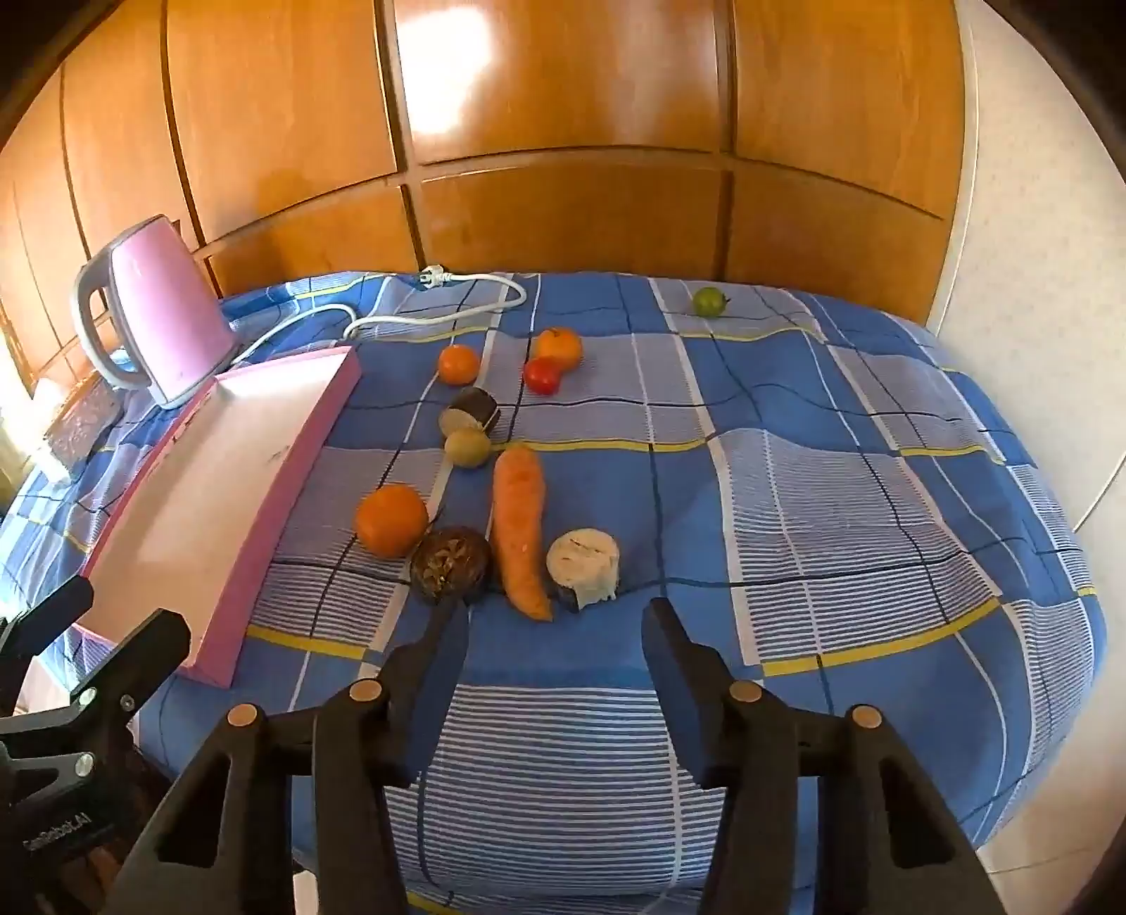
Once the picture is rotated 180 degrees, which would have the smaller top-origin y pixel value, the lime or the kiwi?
the kiwi
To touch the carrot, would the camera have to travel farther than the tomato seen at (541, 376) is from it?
no
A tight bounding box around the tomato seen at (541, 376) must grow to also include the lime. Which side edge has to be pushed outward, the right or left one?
right
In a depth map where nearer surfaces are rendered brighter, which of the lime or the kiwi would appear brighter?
the kiwi
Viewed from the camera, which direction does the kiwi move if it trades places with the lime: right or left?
right
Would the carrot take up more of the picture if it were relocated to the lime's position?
no
